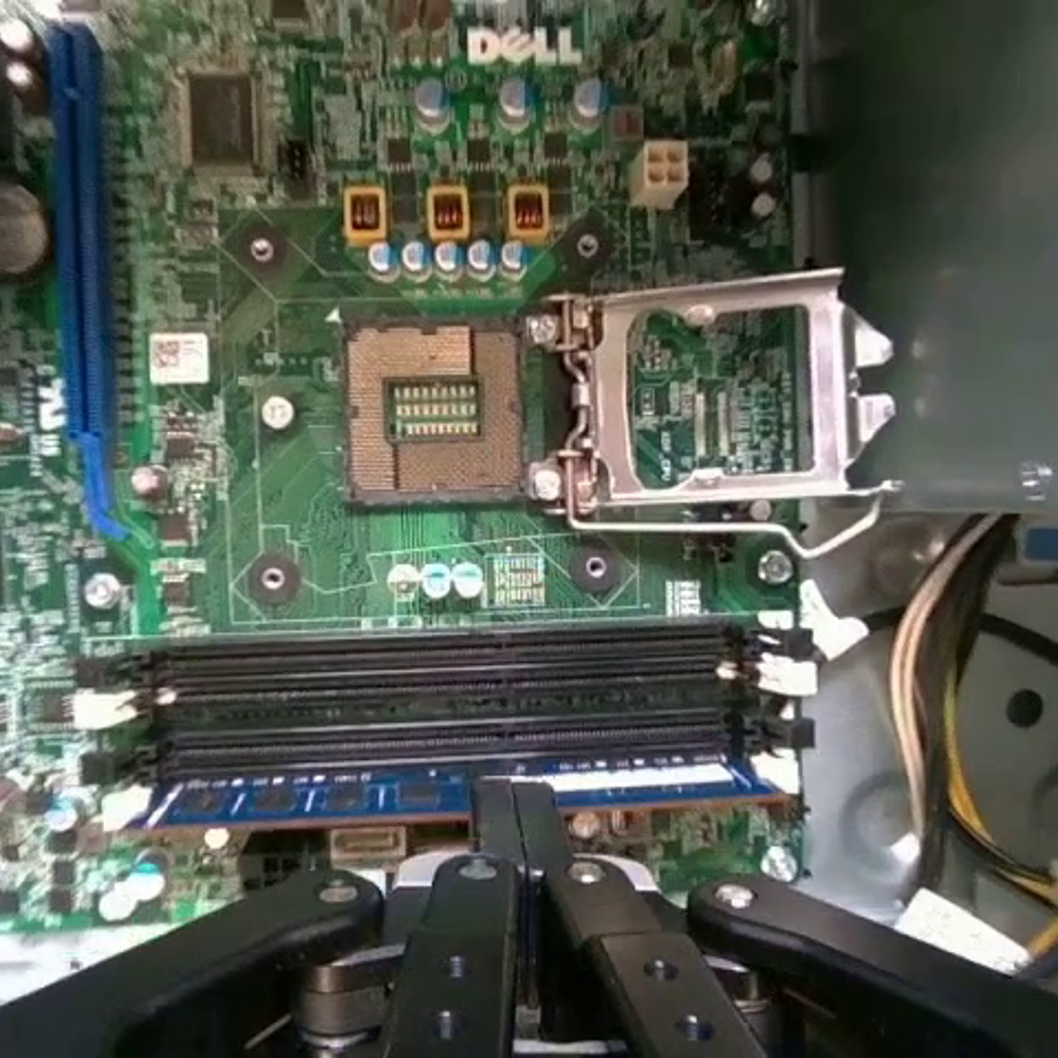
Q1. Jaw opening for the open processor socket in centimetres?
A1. 3.9 cm

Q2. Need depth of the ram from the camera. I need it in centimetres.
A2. 18.9 cm

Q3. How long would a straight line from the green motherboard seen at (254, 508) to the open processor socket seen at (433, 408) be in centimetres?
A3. 4.7 cm

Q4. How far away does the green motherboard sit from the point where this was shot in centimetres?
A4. 19.9 cm

